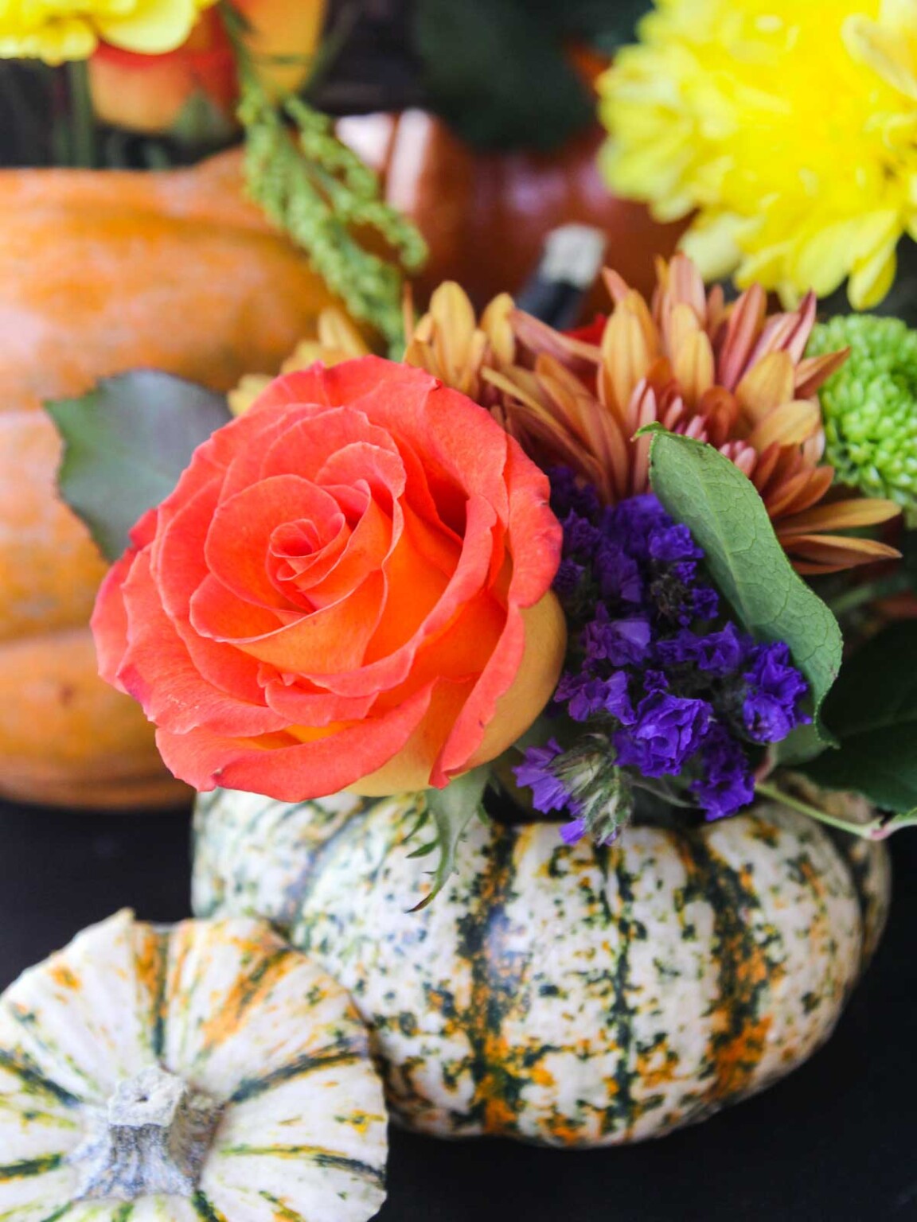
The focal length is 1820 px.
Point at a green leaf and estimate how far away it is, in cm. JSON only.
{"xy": [745, 555], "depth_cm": 27.7}
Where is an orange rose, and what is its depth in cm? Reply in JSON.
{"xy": [342, 592], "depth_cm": 27.0}
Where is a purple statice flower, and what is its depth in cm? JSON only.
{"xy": [652, 671], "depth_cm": 28.3}
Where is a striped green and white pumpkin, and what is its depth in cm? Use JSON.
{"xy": [563, 958], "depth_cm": 29.9}
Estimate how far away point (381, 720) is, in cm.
26.1
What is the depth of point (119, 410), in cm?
34.7
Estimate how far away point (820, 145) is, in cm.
33.0
